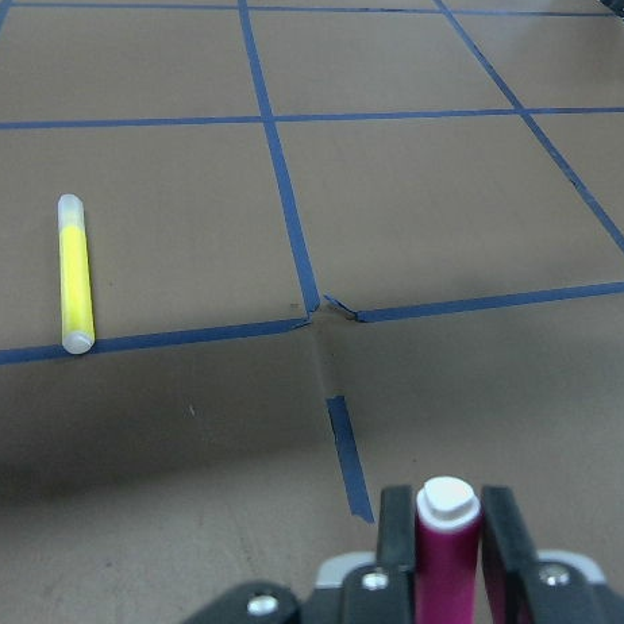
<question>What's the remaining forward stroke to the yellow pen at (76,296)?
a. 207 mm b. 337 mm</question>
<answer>a</answer>
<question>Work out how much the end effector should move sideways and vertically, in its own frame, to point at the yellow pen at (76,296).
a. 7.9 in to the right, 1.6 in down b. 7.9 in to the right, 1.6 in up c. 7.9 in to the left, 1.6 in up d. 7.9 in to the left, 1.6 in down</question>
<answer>c</answer>
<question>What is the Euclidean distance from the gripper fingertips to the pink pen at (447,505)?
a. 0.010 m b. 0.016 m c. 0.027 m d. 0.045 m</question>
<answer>c</answer>
